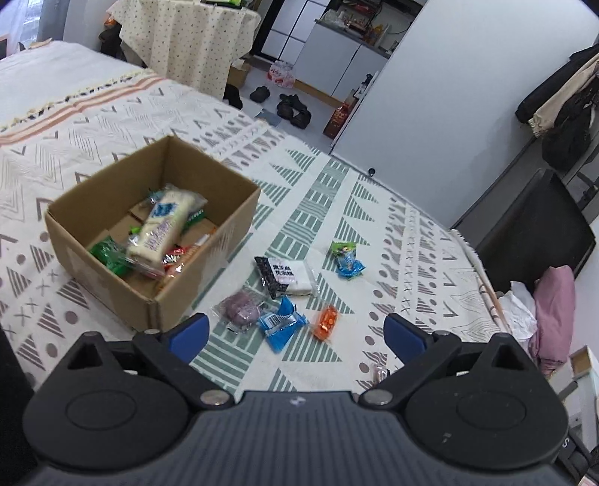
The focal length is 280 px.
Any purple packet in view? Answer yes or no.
Yes.
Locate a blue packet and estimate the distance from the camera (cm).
(282, 322), 30.0 cm
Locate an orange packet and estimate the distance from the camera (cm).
(327, 322), 33.4 cm
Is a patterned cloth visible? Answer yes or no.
Yes.
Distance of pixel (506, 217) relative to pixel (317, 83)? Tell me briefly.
About 238.4 cm apart.
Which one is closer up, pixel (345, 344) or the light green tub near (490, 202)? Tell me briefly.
I don't see the light green tub anywhere in the frame.
